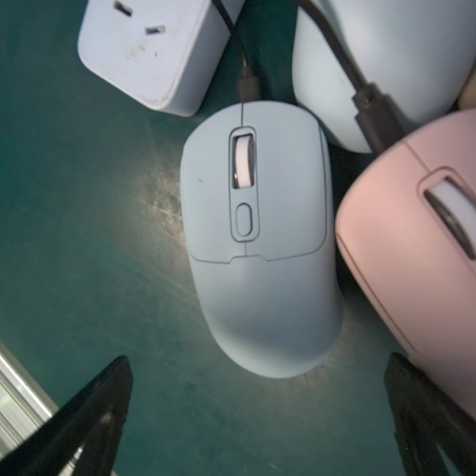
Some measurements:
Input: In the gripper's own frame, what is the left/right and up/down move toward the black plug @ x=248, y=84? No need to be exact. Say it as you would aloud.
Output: Left: two millimetres, up: eighty-eight millimetres
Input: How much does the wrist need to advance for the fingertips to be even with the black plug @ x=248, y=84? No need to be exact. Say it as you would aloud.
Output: Fifty-five millimetres
